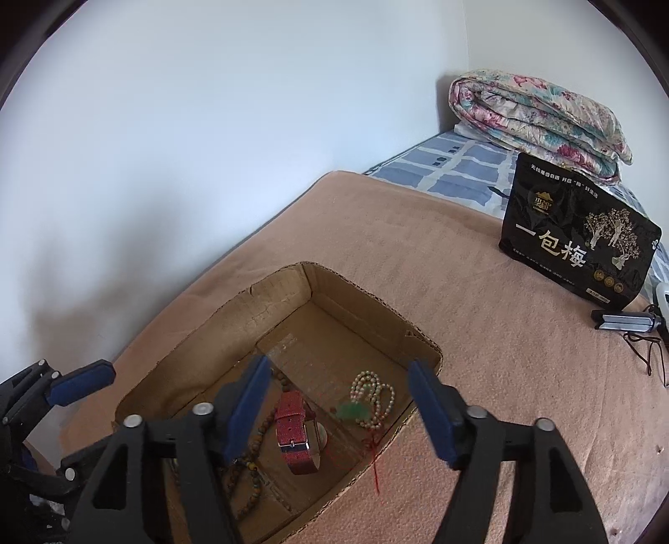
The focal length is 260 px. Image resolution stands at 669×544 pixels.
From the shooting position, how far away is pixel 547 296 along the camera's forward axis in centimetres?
25.1

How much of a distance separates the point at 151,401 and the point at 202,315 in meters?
0.137

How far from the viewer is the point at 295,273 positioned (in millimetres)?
254

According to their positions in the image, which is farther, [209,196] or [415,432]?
[209,196]

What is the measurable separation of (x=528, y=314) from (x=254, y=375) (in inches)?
11.69

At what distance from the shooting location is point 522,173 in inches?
9.10

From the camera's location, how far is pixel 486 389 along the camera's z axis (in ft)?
0.651

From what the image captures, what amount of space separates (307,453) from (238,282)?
250 millimetres

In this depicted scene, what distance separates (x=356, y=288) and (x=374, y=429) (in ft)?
0.395

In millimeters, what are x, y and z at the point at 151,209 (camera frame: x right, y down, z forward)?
(-246, -108, 264)

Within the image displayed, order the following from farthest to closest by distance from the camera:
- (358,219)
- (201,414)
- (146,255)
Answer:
(358,219)
(146,255)
(201,414)

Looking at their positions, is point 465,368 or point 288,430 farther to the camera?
point 465,368

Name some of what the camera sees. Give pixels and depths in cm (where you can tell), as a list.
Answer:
- black snack pouch [576, 238]
- green pendant [354, 411]: 20.2 cm
- red-strap watch [292, 431]: 14.7 cm
- folded floral quilt [539, 121]
- open cardboard box [292, 288]: 26.2 cm

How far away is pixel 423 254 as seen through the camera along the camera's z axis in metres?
0.326

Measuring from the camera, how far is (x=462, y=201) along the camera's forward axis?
0.420m

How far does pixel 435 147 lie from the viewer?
2.232 feet

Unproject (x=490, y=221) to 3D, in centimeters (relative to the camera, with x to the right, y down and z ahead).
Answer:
(25.2, -11.2, 35.7)

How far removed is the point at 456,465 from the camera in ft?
0.192
